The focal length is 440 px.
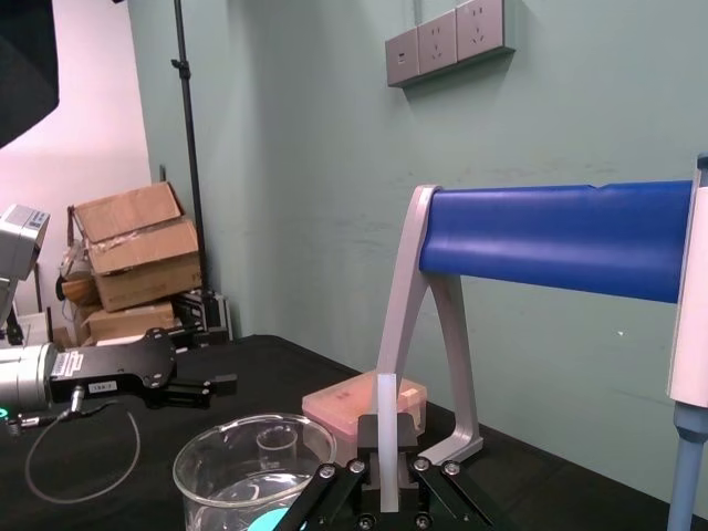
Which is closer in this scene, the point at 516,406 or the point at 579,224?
the point at 579,224

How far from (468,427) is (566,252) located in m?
0.244

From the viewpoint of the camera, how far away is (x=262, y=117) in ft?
4.367

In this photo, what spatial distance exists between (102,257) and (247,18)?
38.50 inches

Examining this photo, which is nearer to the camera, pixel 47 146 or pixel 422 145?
pixel 422 145

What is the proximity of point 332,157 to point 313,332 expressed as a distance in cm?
51.9

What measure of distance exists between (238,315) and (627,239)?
1619mm

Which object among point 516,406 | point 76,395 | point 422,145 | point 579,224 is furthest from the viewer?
point 422,145

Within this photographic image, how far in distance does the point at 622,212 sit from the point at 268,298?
1.336 meters

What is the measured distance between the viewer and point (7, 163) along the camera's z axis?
6.659ft

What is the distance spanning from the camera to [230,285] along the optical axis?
1.740 metres

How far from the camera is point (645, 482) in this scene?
2.062 feet

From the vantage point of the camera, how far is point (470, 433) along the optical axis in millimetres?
447

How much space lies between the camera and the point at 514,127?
0.706 meters

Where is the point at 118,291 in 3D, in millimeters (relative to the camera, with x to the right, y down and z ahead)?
(-918, 73, 1661)

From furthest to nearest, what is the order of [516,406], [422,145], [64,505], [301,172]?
[301,172]
[422,145]
[516,406]
[64,505]

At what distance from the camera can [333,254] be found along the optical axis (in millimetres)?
1162

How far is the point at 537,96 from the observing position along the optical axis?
2.199 ft

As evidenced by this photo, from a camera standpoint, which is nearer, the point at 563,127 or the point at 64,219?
the point at 563,127

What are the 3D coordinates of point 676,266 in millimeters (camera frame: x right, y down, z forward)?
(171, -3, 232)

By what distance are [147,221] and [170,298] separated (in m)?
0.332

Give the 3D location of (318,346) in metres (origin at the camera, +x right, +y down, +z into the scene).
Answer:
(-0.120, 0.222, 1.302)

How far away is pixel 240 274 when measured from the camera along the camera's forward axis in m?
1.653
